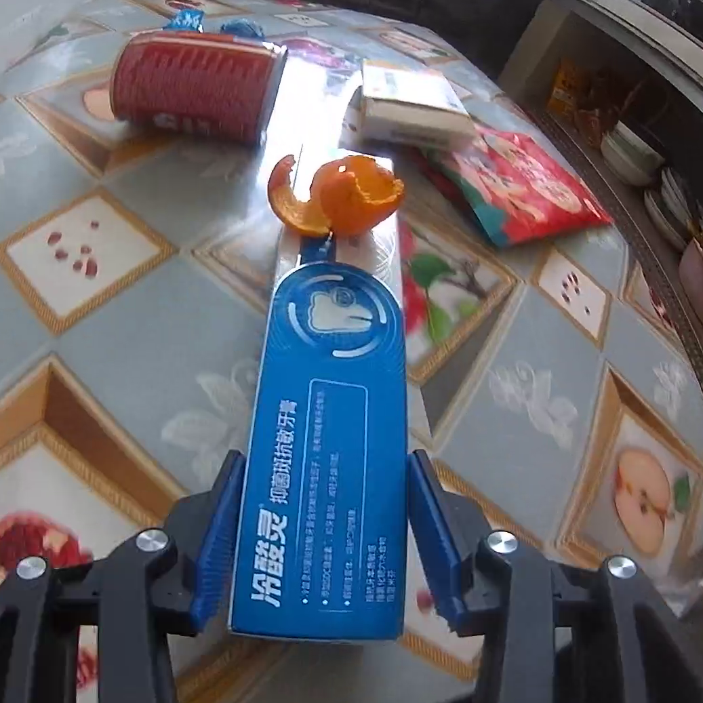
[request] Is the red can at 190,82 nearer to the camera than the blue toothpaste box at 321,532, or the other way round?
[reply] the blue toothpaste box
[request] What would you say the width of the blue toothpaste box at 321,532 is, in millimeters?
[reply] 43 mm
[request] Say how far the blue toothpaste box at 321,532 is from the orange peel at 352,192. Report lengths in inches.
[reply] 4.1 in
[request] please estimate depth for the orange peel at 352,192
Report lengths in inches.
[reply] 5.1 in
